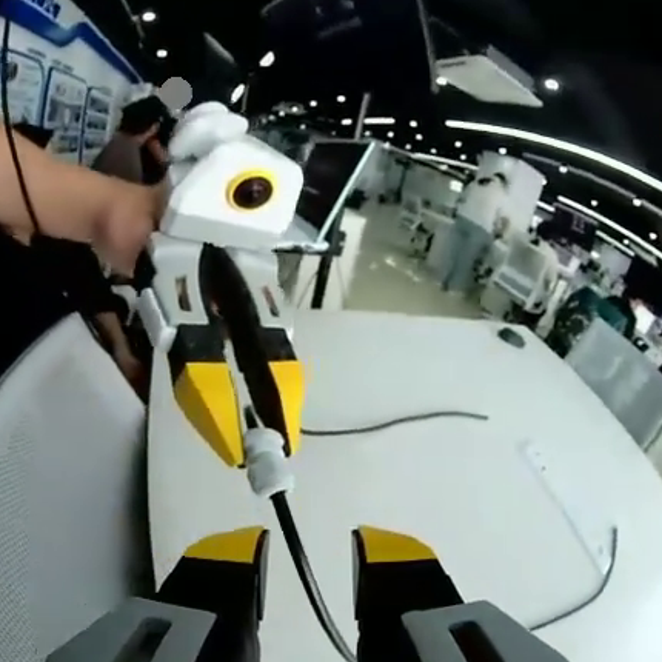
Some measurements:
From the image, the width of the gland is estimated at 1.6 centimetres.
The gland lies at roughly 12.2 centimetres from the camera.
